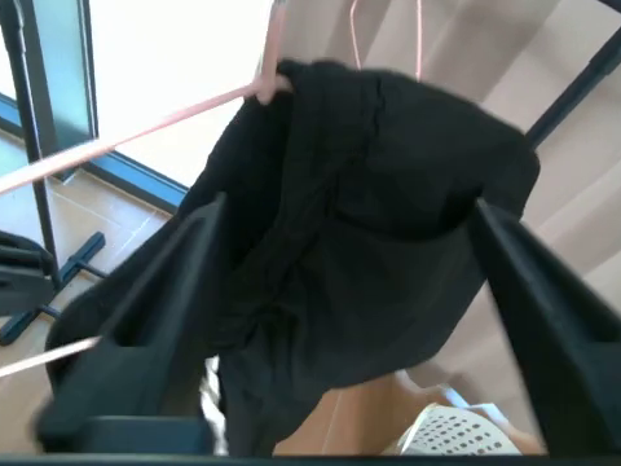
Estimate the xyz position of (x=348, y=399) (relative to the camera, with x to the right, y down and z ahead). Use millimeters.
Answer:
(113, 488, 1208)

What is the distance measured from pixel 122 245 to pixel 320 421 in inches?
32.29

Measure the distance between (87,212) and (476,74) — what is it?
1250mm

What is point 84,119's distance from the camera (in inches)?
57.02

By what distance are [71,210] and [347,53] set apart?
3.528 feet

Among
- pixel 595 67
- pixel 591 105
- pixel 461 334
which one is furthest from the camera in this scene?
pixel 461 334

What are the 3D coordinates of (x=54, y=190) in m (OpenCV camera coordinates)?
(-0.853, -0.140, 1.395)

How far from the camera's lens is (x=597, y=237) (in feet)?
2.655

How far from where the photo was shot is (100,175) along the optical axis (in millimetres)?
1492

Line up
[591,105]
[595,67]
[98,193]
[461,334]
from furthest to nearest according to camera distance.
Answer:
[98,193] > [461,334] > [591,105] > [595,67]

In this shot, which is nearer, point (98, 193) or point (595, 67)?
point (595, 67)

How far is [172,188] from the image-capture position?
154.4 centimetres

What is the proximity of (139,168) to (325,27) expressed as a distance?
3.435 ft

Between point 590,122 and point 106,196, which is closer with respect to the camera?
point 590,122

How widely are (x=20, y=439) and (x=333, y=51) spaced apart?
3.547ft

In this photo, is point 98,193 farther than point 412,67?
Yes

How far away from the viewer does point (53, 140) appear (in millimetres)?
1362

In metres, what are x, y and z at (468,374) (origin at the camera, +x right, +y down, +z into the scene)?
(0.513, 0.458, 1.319)

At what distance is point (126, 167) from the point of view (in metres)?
1.532

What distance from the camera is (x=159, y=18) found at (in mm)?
1163

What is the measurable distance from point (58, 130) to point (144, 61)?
0.369m

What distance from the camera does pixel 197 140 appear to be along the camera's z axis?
4.655 ft

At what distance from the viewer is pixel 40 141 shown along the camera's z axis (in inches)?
54.11
